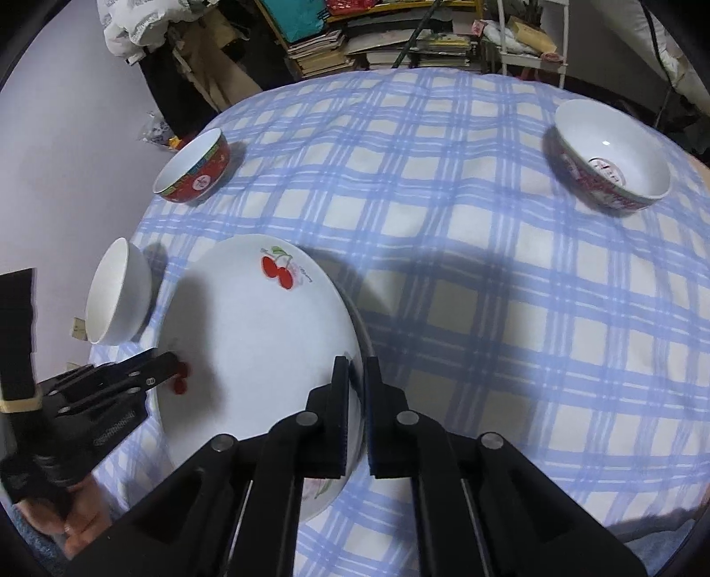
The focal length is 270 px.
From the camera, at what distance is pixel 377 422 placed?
0.261 feet

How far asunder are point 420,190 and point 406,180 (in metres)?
0.016

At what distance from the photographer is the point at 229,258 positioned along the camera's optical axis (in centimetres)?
16.3

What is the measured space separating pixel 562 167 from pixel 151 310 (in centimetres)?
43.6

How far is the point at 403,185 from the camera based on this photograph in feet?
0.659

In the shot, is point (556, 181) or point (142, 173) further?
point (142, 173)

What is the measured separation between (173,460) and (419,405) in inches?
7.47

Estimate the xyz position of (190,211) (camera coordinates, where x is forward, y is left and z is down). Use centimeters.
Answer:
(28.2, 20.1, -10.3)

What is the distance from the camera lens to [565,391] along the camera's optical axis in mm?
121

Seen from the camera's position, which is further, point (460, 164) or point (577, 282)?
point (460, 164)

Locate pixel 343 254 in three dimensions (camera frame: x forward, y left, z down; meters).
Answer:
(0.196, 0.008, -0.029)

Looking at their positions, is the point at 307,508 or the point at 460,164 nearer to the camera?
the point at 307,508

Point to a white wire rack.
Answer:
(532, 62)

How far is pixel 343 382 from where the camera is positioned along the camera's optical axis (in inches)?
3.93

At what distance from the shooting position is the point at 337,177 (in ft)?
0.719

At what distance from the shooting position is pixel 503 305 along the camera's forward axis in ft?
0.499

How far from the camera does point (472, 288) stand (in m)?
0.160

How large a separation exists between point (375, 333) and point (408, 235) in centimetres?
7.2
